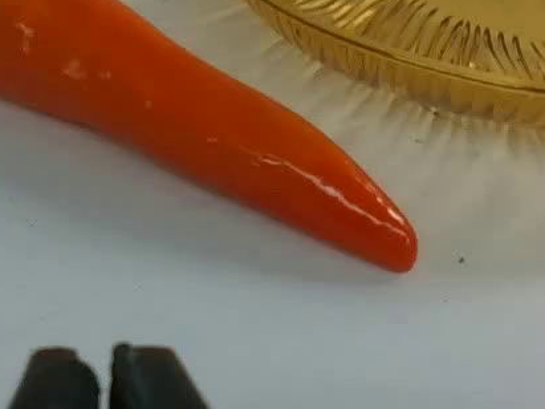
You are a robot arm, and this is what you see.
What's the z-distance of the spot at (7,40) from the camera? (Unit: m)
About 0.311 meters from the camera.
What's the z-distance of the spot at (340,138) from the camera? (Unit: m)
About 0.343 meters from the camera.
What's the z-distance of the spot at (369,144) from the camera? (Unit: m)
About 0.343 meters from the camera.
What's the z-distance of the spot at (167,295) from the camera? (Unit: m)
About 0.296 meters from the camera.
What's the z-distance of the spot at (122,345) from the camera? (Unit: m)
About 0.281 meters from the camera.
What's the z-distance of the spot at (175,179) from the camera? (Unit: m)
About 0.324 meters from the camera.
